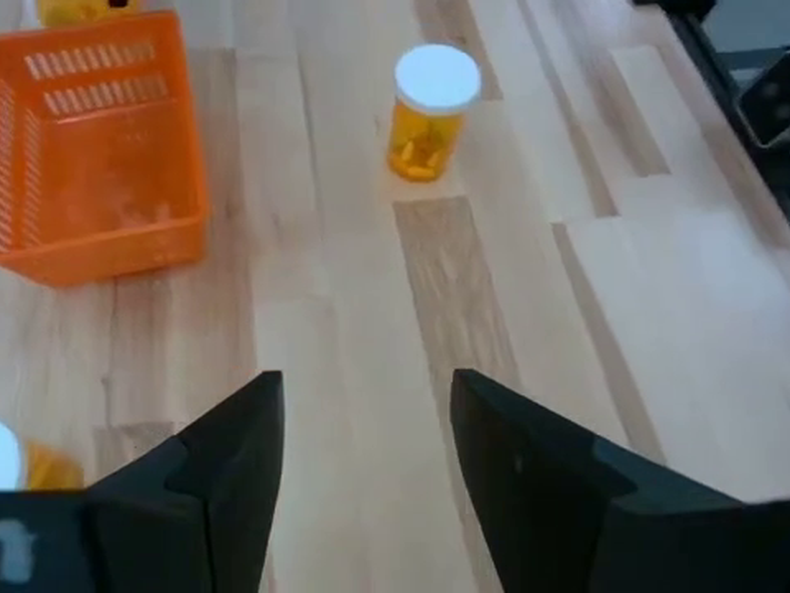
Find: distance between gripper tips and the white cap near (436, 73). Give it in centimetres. It's 22.1 cm.
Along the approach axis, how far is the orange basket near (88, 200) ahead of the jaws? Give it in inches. Still 8.8 in.
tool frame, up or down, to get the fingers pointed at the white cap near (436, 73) Move the gripper up.
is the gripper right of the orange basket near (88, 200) yes
